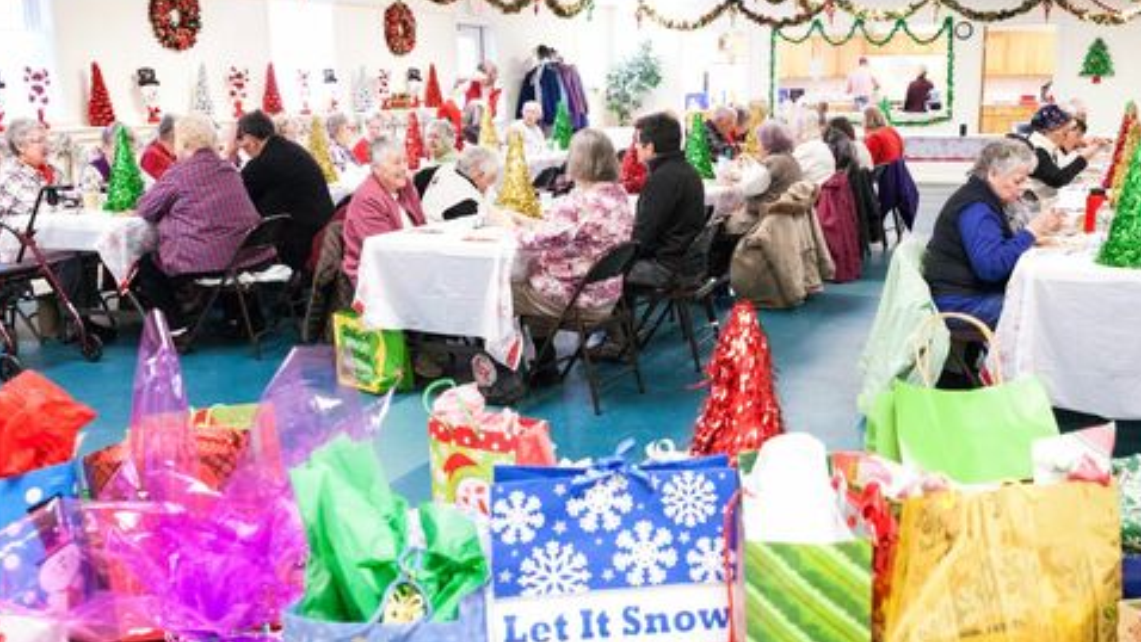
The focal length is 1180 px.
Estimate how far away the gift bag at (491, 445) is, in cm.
196.1
